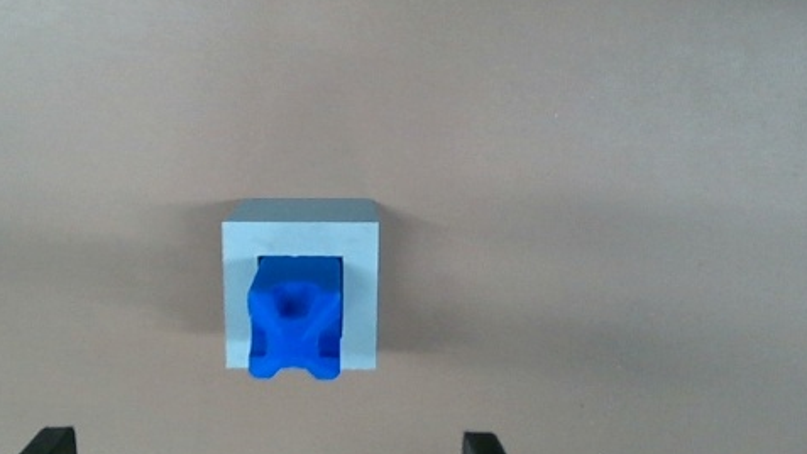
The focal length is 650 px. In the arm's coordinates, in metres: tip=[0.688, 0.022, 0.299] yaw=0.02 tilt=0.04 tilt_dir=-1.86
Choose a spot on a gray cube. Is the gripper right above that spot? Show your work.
Gray cube: pixel (301, 238)
Where the gripper would land: (312, 234)
Offset right in the image ≈ -0.006 m
Offset up in the image ≈ -0.002 m
Image right, in the arm's axes = (cos(yaw), sin(yaw)) = (cos(0.02), sin(0.02)) = (1.000, 0.020)
Image up, in the arm's axes = (-sin(yaw), cos(yaw)) = (-0.020, 1.000)
Move = offset right × image right + offset up × image up = -0.006 × (1.000, 0.020) + (-0.002) × (-0.020, 1.000) = (-0.006, -0.002) m
Goal = tip + move = (0.688, 0.022) + (-0.006, -0.002) = (0.682, 0.020) m
Distance to move = √((-0.006)² + (-0.002)²) = 0.006 m
Lined up (within 0.02 m)? 0.006 < 0.02, so yes
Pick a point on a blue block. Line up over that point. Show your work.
Blue block: pixel (293, 321)
Where the gripper would land: (312, 234)
Offset right in the image ≈ -0.008 m
Offset up in the image ≈ -0.029 m
Image right, in the arm's axes = (cos(yaw), sin(yaw)) = (cos(0.02), sin(0.02)) = (1.000, 0.020)
Image up, in the arm's axes = (-sin(yaw), cos(yaw)) = (-0.020, 1.000)
Move = offset right × image right + offset up × image up = -0.008 × (1.000, 0.020) + (-0.029) × (-0.020, 1.000) = (-0.007, -0.029) m
Goal = tip + move = (0.688, 0.022) + (-0.007, -0.029) = (0.681, -0.007) m
Distance to move = √((-0.007)² + (-0.029)²) = 0.030 m
Already lined up (within 0.02 m)? 0.030 ≥ 0.02, so no
